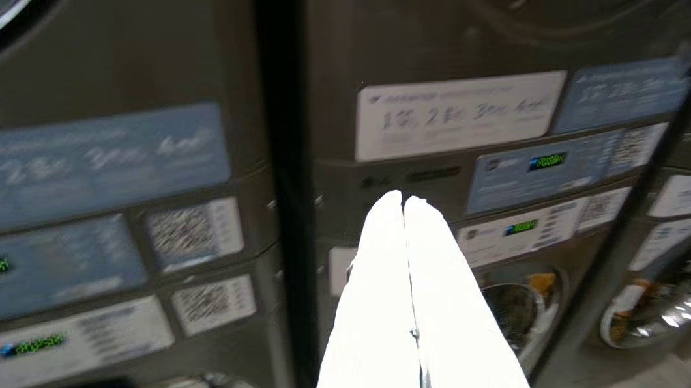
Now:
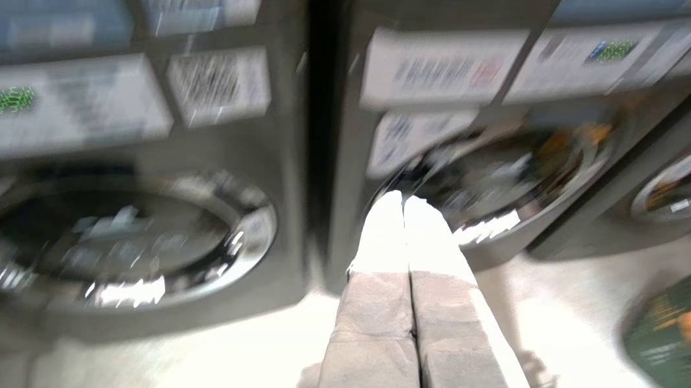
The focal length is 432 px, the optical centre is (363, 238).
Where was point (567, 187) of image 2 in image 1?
[536, 330]
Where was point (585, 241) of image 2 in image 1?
[573, 379]
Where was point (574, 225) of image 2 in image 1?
[556, 365]
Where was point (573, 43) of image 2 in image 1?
[488, 227]
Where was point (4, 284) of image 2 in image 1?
out of view
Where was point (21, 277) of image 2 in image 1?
out of view
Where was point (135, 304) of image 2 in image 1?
out of view
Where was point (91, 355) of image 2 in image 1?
out of view
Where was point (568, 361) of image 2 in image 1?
out of view
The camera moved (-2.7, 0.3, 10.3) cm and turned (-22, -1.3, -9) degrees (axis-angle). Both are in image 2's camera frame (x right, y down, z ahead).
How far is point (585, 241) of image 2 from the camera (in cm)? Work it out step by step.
Same point in image 1: (573, 379)
Lens distortion: small
Without the rotation = (573, 379) rotated by (22, 1.3, 9) degrees = (561, 240)
Disparity in x = 561 − 585 = -24 px
Pixels from centre = 561 − 363 = 198 px
Depth = (focal length × move right − pixels from centre × move ahead) ÷ disparity = (432 × (-2.7) − 198 × 10.3) ÷ (-24) = (-1166.4 − 2039.4) ÷ (-24) = -3205.8 ÷ (-24) = 133.6 cm
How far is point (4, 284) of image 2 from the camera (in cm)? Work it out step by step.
Same point in image 1: out of view, so can't triangulate
Estimated depth ≈ 72.8 cm
